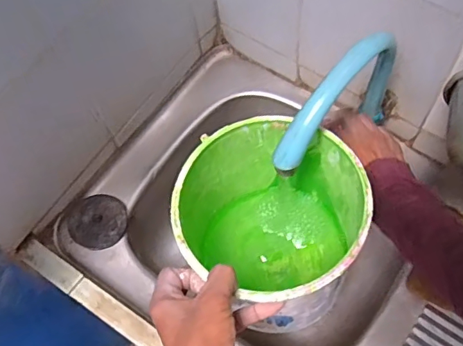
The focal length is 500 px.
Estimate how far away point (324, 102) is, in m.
0.489
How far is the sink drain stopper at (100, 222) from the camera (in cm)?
67.9
